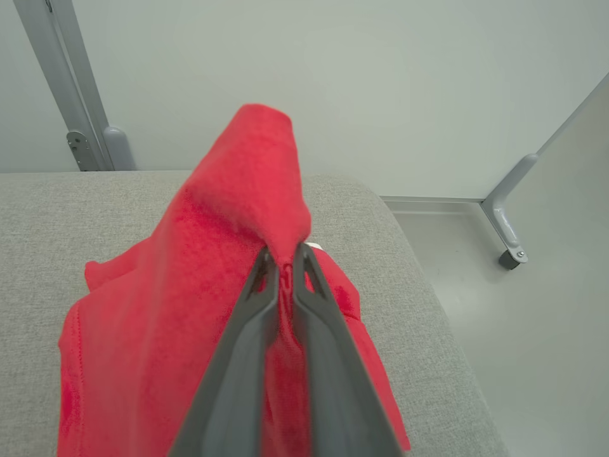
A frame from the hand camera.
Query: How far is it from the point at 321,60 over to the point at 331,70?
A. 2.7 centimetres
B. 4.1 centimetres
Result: A.
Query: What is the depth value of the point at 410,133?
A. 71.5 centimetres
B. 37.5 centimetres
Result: A.
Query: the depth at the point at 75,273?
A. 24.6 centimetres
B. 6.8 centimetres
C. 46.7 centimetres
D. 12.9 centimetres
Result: A.
